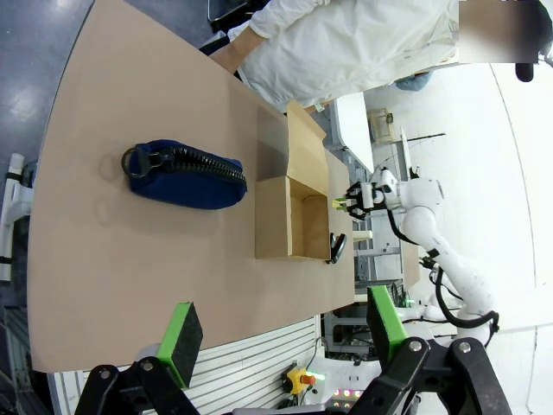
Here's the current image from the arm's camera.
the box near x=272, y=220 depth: 699 millimeters
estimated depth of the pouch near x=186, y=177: 452 millimeters
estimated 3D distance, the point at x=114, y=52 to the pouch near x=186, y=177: 251 millimeters
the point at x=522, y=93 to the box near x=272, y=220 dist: 4873 millimeters
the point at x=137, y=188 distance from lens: 436 millimeters
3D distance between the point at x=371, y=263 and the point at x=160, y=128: 3456 millimeters
